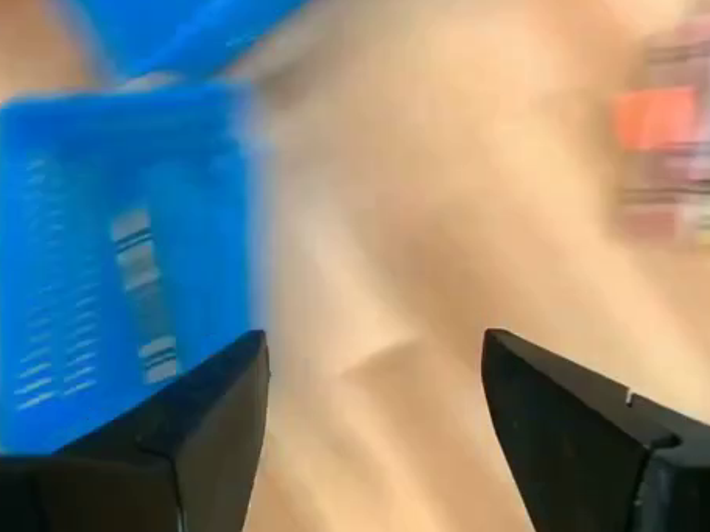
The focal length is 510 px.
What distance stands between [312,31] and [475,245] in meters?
0.13

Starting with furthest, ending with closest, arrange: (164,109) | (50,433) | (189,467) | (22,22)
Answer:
(22,22) → (50,433) → (164,109) → (189,467)

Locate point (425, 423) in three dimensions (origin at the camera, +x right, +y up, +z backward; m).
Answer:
(0.033, -0.075, -0.240)

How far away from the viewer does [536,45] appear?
233 millimetres

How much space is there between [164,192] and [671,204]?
0.24 metres

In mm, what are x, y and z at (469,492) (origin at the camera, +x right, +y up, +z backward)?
(53, -106, -238)

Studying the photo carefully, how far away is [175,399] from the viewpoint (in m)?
0.07

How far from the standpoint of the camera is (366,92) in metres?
0.24

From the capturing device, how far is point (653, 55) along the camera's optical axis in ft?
0.74

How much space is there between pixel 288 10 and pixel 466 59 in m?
0.09

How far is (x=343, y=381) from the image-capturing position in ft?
0.81

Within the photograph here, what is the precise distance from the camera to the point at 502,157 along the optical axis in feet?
0.77

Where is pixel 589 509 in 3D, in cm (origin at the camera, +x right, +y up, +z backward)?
(3.2, -3.4, -7.0)

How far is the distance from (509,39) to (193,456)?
234 mm

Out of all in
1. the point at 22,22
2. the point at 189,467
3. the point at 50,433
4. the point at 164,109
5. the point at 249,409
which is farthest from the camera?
the point at 22,22

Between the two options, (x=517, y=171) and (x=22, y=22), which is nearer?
(x=517, y=171)

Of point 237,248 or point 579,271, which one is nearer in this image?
point 579,271

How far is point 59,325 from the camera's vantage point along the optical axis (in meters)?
0.24

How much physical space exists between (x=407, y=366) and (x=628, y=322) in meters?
0.10

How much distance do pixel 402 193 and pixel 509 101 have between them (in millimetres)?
64

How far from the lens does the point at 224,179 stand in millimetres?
251

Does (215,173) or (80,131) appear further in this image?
(215,173)

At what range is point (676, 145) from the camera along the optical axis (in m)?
0.22
